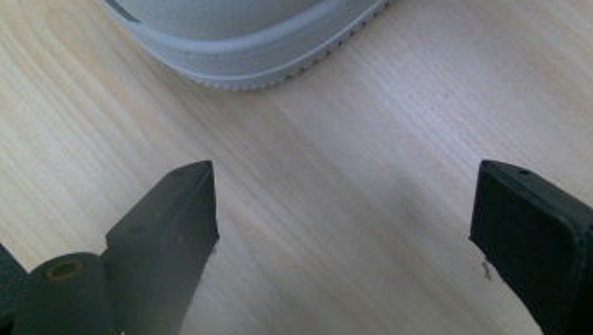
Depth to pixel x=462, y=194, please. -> 5.2 in
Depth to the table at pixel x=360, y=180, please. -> 5.3 in
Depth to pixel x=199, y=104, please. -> 5.4 in
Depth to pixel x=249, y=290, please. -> 5.4 in
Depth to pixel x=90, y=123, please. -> 5.6 in
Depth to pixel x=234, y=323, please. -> 5.4 in
